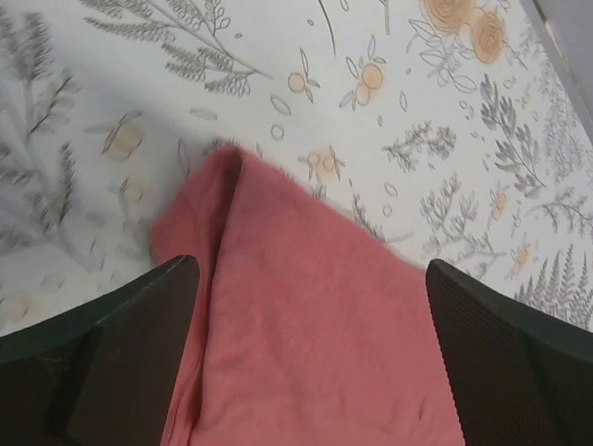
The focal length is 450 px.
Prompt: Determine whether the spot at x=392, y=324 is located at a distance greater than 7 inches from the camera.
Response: Yep.

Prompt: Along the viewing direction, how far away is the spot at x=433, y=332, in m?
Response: 0.28 meters.

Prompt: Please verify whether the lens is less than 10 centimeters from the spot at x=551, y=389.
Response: Yep.

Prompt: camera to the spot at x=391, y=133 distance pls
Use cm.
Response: 22 centimeters.

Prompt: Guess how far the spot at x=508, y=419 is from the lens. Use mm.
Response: 87 millimeters.

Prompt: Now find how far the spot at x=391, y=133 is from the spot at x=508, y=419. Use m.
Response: 0.16 meters.

